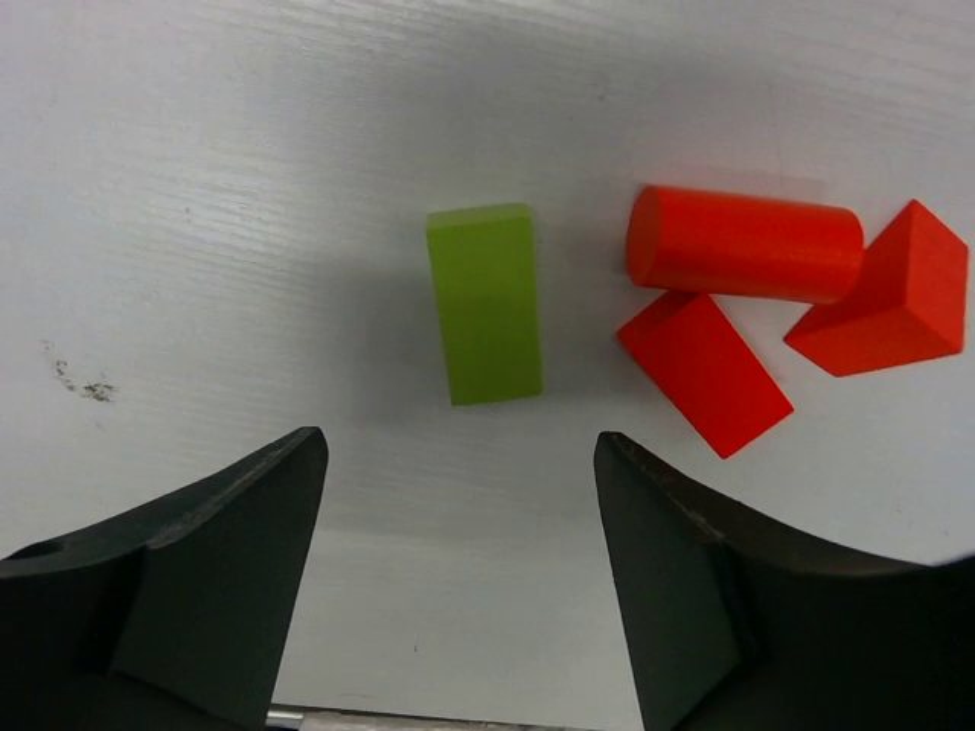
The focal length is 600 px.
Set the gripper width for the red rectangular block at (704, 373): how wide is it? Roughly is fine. I'd put it at 24 mm.
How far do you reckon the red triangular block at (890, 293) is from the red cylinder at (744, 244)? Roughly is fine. It comes to 44 mm.
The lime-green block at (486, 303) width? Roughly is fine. Around 25 mm, I'd say.
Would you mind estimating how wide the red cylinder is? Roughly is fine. Just about 23 mm.
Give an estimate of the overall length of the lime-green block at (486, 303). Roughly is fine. I'd guess 53 mm.
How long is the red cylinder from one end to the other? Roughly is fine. Looks like 54 mm.
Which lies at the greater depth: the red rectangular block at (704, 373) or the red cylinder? The red rectangular block is deeper.
